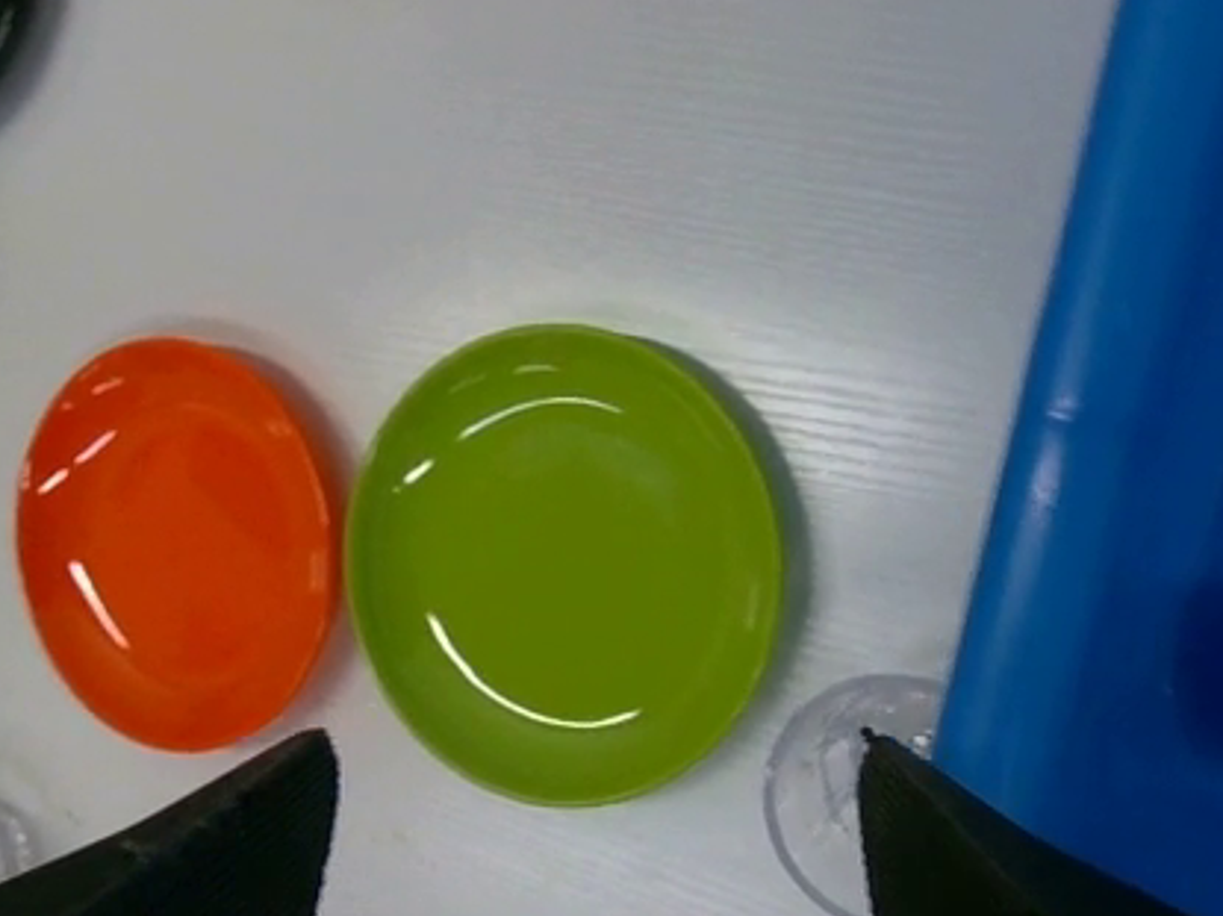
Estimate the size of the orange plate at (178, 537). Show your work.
True size: about 15.0 cm
Opposite edges: (178, 340), (178, 749)
Size in pixels = 749 - 340 = 409 px
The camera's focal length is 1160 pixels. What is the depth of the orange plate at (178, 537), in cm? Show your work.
Distance = focal length * true size / size in pixels = 1160 * 15.0 / 409 = 42.5 cm
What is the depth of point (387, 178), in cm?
38.5
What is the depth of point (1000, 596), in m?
0.185
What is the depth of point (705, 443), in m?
0.341
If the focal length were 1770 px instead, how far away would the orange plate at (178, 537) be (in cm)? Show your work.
Distance = focal length * true size / size in pixels = 1770 * 15.0 / 409 = 64.9 cm
